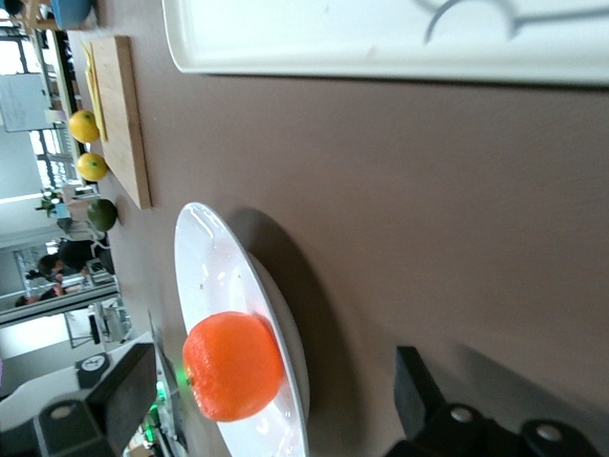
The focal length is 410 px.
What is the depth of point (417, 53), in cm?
14.0
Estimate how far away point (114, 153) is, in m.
0.69
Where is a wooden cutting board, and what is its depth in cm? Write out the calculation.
Position in the image: (112, 105)
Endpoints: (109, 38), (129, 195)
Apparent size = sqrt((129 - 109)^2 + (195 - 38)^2) = 158 px
Real size: about 22.9 cm
Depth = focal length * real size / apparent size = 410 * 22.9 / 158 = 59.4 cm
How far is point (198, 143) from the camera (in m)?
0.36
